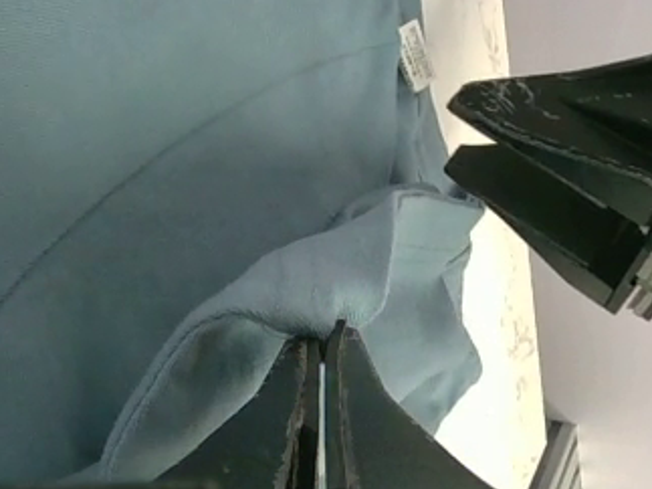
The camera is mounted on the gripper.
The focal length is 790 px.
Query: Give the 3D distance separating the surface at column 148, row 283 and the surface at column 83, row 302. (Unit: cm) A rough figure will do.
Result: 2 centimetres
Query: Give the 3D distance separating the surface at column 192, row 91 and the surface at column 255, row 221. (Unit: cm) A rough figure will do.
Result: 4 centimetres
Query: Give the 3D distance separating the surface at column 33, row 7 and the surface at column 138, row 219. (Unit: cm) A rough figure will do.
Result: 5 centimetres
Query: Let me know the depth of the surface at column 255, row 221. (Unit: cm) A rough figure will do.
Result: 23 centimetres
Query: Is it more than 24 centimetres from the camera to the surface at column 83, row 302?
Result: No
Query: Tell me the distance from the viewpoint to the surface at column 33, row 7. (Unit: cm) A rough figure will do.
Result: 17 centimetres
Query: What's the range from the camera to the surface at column 148, row 283? (Unit: cm) A rough figure will do.
Result: 20 centimetres
